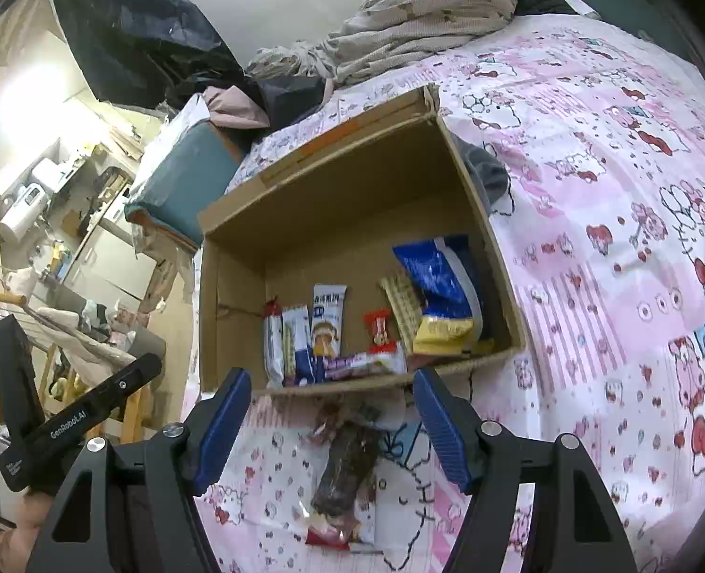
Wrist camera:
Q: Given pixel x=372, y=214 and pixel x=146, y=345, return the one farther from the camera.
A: Pixel x=146, y=345.
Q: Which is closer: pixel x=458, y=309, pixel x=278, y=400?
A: Pixel x=458, y=309.
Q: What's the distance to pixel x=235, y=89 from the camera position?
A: Approx. 83.2 cm.
